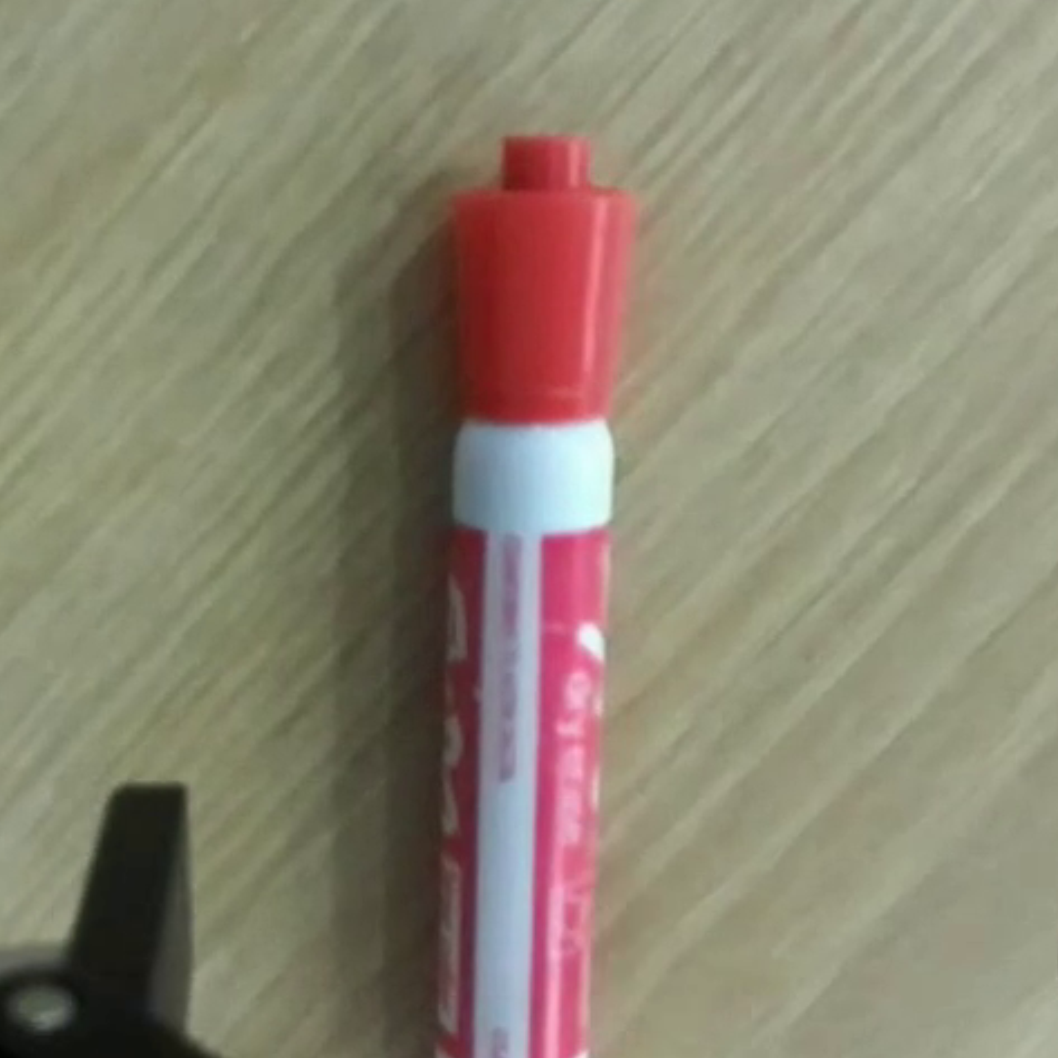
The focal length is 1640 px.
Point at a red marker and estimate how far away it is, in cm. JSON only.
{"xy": [537, 227], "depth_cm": 15.8}
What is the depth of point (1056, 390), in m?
0.182
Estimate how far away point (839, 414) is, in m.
0.181
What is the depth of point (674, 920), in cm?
20.0
